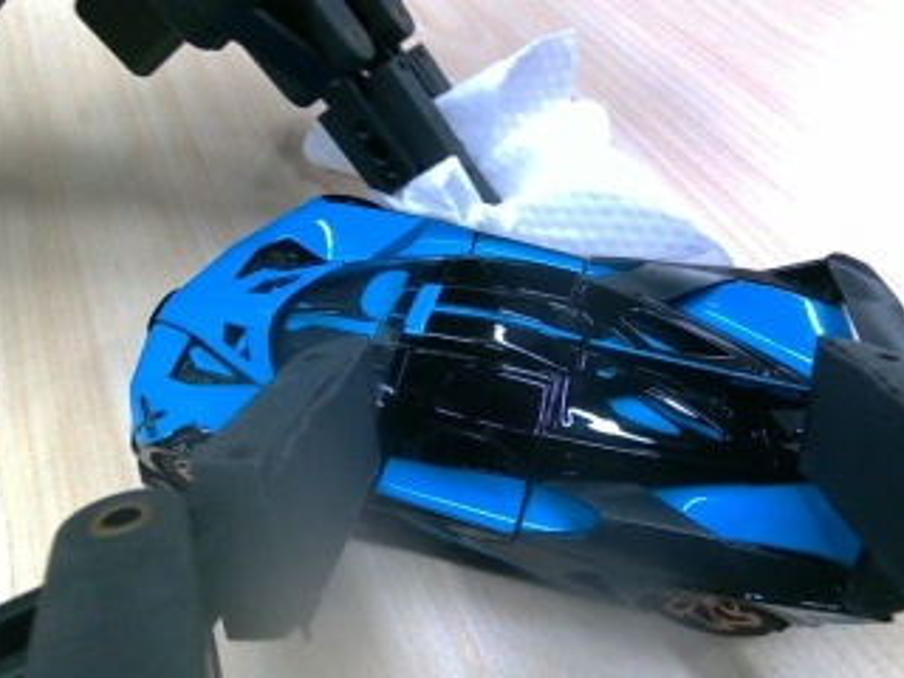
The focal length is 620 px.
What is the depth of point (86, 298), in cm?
15.2
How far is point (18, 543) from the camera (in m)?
0.116
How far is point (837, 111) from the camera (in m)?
0.211
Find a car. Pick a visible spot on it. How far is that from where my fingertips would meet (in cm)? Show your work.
Where the fingertips would meet: pixel (583, 374), depth ~ 11.2 cm
Car: pixel (591, 379), depth ~ 10.2 cm
Ahead = object depth - fingertip depth = 10.2 - 11.2 = -1.0 cm
Right of the fingertips ~ 0.1 cm
Down from the fingertips ~ 0.0 cm
Total distance = sqrt(ahead**2 + right**2 + down**2) = sqrt((-1.0)**2 + 0.1**2 + 0.0**2) = 1.0 cm
